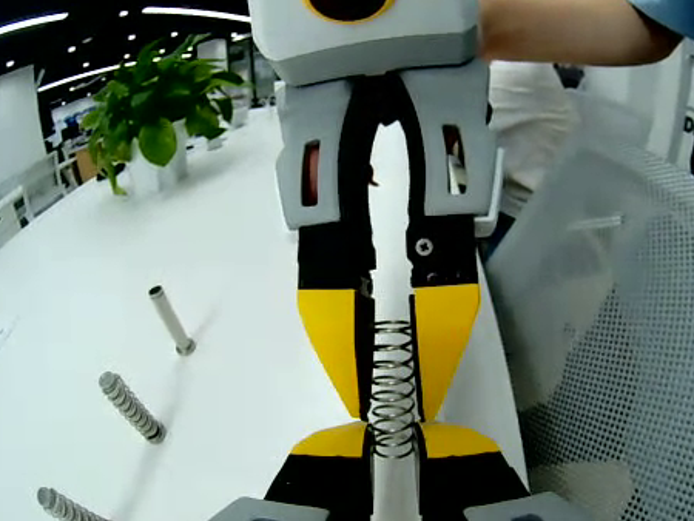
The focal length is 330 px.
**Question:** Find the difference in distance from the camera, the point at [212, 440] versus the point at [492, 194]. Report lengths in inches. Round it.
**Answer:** 3 inches.

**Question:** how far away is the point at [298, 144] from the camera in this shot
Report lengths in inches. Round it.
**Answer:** 5 inches.

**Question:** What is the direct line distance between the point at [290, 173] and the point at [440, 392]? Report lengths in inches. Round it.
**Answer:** 4 inches.

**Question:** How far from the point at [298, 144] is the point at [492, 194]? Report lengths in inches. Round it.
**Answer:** 3 inches.

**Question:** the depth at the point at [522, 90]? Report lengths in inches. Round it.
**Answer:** 24 inches.

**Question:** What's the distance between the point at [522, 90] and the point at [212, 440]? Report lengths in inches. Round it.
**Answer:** 32 inches.

